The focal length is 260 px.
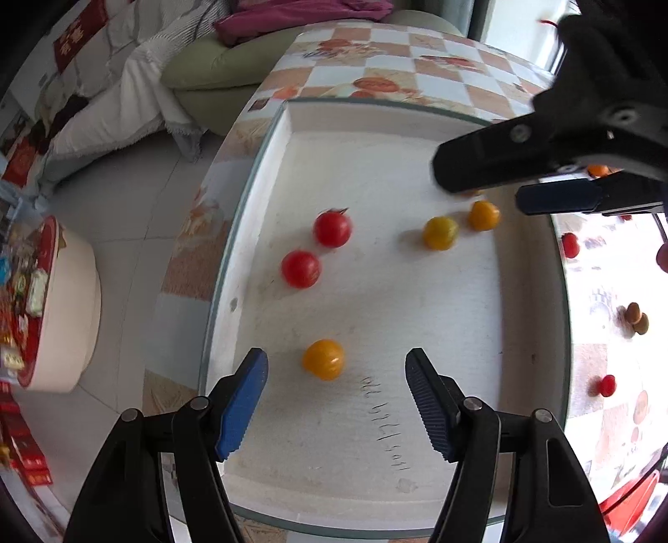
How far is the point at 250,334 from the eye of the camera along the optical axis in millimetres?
150

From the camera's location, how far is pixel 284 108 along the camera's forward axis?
0.572 feet

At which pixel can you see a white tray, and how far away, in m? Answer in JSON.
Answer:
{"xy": [267, 176], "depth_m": 0.170}

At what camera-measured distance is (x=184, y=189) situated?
0.907 metres

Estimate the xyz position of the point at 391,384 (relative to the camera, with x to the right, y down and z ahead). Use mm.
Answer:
(31, 56, 135)

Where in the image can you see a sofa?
(217, 63)

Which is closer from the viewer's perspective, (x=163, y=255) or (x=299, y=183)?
(x=299, y=183)

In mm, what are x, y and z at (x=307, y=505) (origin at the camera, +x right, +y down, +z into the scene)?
(-17, 127, 107)

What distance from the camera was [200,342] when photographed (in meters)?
0.153

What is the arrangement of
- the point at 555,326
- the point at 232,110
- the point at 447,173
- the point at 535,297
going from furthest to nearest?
1. the point at 232,110
2. the point at 535,297
3. the point at 555,326
4. the point at 447,173

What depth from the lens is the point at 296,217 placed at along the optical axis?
172mm

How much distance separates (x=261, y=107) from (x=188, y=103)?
767 millimetres

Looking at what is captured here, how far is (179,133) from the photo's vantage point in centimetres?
80.4

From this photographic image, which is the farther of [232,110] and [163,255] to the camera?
[163,255]

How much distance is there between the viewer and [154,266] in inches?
32.17

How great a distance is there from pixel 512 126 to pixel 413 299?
115 millimetres

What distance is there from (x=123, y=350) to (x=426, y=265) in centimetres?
109.9

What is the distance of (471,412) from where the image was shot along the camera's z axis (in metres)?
0.067

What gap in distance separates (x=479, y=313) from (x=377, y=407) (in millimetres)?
84
